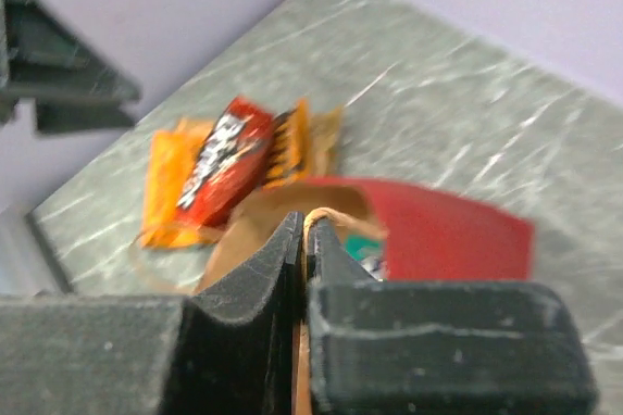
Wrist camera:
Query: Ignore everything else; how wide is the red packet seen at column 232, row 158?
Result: about 3 in
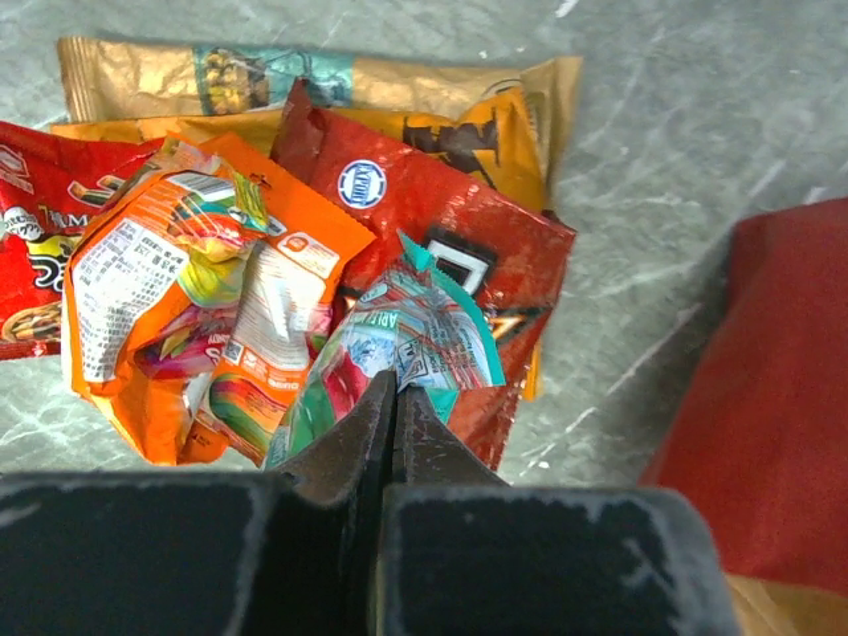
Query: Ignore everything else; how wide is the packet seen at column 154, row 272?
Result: about 3 in
